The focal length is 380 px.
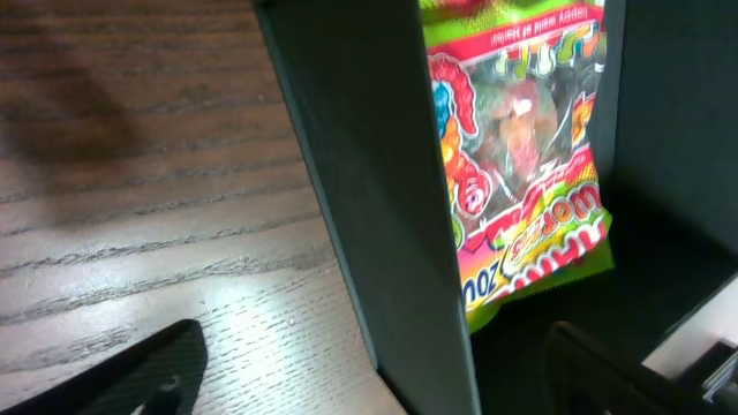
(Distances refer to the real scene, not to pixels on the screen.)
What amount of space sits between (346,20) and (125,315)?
0.406ft

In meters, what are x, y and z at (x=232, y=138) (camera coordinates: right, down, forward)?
(-0.049, -0.024, 0.130)

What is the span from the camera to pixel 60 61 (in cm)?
10.2

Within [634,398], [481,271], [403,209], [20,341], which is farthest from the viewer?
[481,271]

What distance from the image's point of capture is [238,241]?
0.467 ft

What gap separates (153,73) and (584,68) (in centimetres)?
16.9

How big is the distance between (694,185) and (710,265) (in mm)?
46

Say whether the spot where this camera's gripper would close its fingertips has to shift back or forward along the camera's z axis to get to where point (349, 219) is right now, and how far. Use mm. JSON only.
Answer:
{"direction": "forward", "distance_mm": 40}

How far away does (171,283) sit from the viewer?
135 mm

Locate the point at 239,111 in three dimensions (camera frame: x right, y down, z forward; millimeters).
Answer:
(-45, -33, 128)

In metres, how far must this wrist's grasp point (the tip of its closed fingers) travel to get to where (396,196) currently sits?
0.04

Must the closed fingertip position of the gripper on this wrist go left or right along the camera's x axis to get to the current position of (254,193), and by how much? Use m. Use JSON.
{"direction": "left", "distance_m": 0.043}

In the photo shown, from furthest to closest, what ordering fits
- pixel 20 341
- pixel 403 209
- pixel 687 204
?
pixel 687 204 > pixel 20 341 > pixel 403 209

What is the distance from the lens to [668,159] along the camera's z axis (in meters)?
0.19

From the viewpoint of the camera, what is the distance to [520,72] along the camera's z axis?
15.1cm

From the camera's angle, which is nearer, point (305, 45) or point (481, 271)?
point (305, 45)

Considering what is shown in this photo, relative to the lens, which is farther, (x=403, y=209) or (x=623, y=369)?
(x=403, y=209)

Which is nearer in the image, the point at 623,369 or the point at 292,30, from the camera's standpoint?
the point at 623,369

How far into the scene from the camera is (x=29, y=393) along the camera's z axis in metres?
0.12

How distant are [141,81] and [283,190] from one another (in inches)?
2.27

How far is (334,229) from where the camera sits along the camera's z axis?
0.16 metres

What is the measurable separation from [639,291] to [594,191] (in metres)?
0.06

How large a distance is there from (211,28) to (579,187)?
177 mm

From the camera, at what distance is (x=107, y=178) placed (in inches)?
4.55

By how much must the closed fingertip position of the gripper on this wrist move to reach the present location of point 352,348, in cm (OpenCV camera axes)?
(-0.9, 3.7, 9.4)

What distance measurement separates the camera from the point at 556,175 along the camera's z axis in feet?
0.59

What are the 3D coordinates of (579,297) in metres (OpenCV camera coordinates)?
(0.113, 0.049, 0.204)
